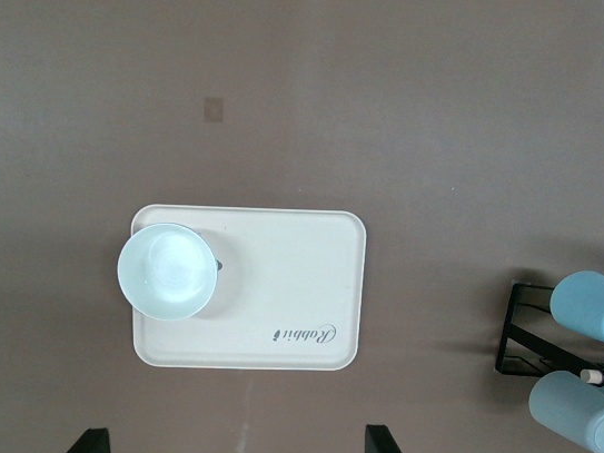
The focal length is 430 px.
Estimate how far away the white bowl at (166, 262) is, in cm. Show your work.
Actual size ≈ 11.7 cm
Edges: (118, 271), (216, 271)
Apparent size = 216 − 118 = 98 px
Distance = focal length × actual size / apparent size = 430 × 11.7 / 98 = 51.3 cm
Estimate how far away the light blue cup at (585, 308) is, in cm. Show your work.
Actual size ≈ 7.3 cm
Edges: (585, 272), (585, 334)
Apparent size = 334 − 272 = 62 px
Distance = focal length × actual size / apparent size = 430 × 7.3 / 62 = 50.6 cm
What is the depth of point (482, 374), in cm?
61.7
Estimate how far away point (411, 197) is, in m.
0.567
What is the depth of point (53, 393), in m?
0.601
